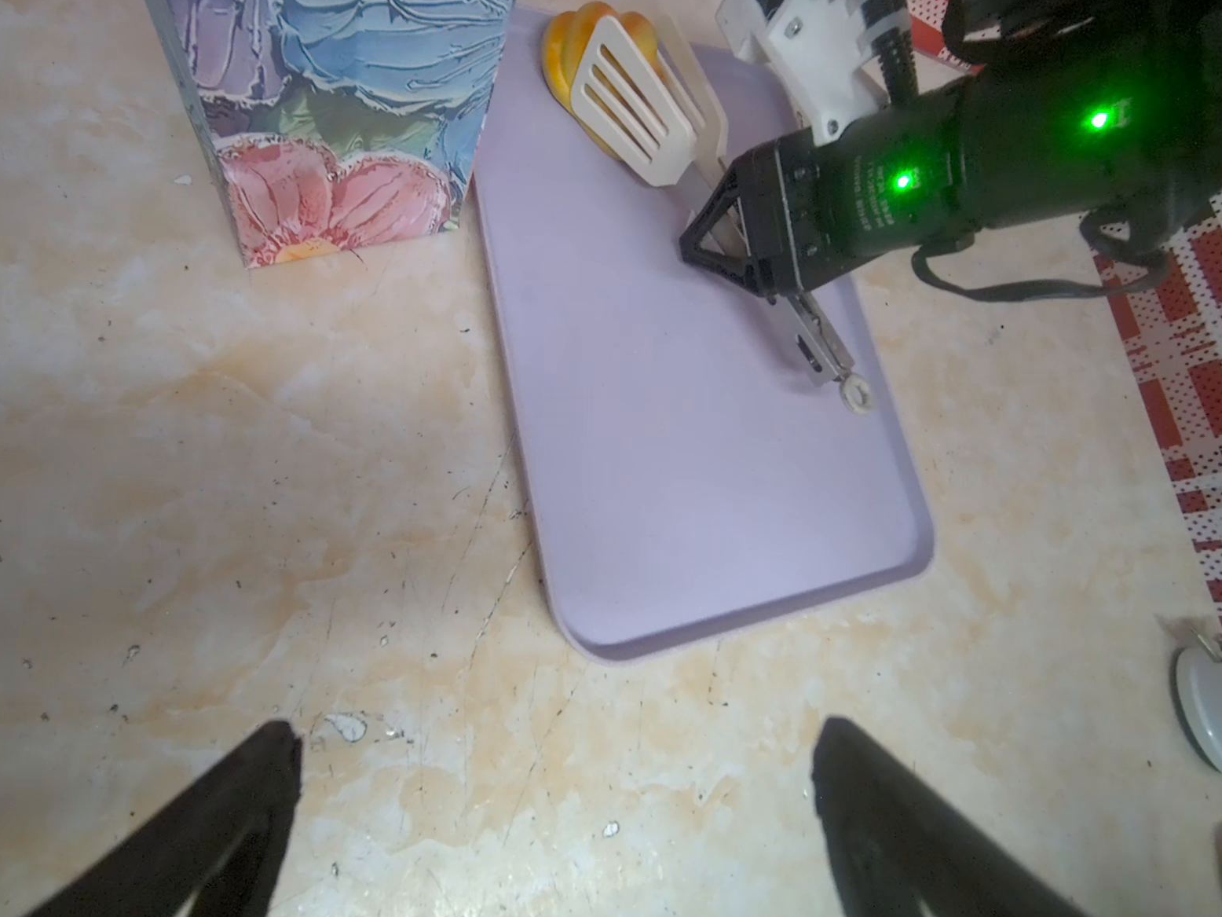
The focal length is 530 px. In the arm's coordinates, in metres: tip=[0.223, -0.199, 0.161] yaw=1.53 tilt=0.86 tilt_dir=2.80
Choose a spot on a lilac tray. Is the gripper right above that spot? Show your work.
Lilac tray: at (729, 503)
Going straight down, the gripper lands at: (433, 697)
Gap right in the picture ~ 0.161 m
Gap up in the picture ~ 0.092 m
Picture right, in the arm's axes = (cos(yaw), sin(yaw)) = (cos(1.53), sin(1.53)) = (0.041, 0.999)
Picture up, in the arm's axes = (-sin(yaw), cos(yaw)) = (-0.999, 0.041)
Move = gap right * picture right + gap up * picture up = 0.161 * (0.041, 0.999) + 0.092 * (-0.999, 0.041) = (-0.085, 0.165) m
Target = tip + move = (0.223, -0.199) + (-0.085, 0.165) = (0.138, -0.034) m
Distance to move = sqrt((-0.085)**2 + 0.165**2) = 0.186 m
Lined up (within 0.02 m)? 0.186 >= 0.02, so no
